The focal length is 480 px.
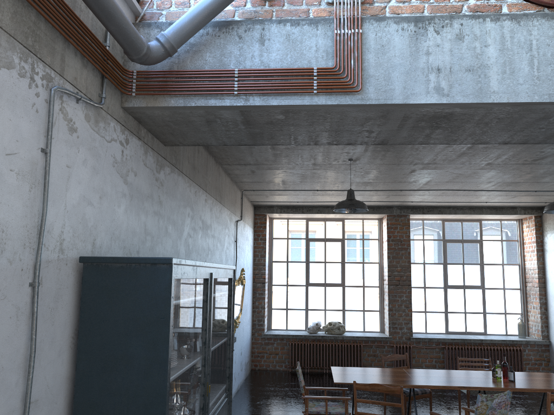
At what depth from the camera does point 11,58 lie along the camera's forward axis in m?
2.26

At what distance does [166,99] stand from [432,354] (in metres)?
9.68

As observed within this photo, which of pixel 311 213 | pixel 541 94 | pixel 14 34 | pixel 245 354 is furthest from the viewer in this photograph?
pixel 311 213

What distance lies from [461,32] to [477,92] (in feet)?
1.51

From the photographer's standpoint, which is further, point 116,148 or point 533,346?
point 533,346

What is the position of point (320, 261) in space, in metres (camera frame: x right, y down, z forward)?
(1.12, 1.39, 12.31)

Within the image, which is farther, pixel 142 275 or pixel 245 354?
pixel 245 354

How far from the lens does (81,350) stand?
2793 mm

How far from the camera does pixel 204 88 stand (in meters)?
3.50

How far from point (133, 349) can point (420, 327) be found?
10386 millimetres

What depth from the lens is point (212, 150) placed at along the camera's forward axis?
21.7 feet

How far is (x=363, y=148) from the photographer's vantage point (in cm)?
638

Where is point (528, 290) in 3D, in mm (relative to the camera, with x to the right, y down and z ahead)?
(6101, 2012, 11624)

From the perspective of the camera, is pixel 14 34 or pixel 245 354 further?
pixel 245 354

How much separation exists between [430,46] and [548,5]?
0.94 meters

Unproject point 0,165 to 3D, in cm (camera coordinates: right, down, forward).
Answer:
(-126, -19, 219)

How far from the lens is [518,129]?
13.0 ft

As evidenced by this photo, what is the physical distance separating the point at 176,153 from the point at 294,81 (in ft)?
6.49

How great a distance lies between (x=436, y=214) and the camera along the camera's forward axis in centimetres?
1145

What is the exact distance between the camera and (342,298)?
1215 centimetres

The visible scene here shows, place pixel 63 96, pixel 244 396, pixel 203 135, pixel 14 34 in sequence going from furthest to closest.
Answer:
pixel 244 396, pixel 203 135, pixel 63 96, pixel 14 34

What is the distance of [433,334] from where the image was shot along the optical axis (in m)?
11.8

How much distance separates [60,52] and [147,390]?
78.0 inches
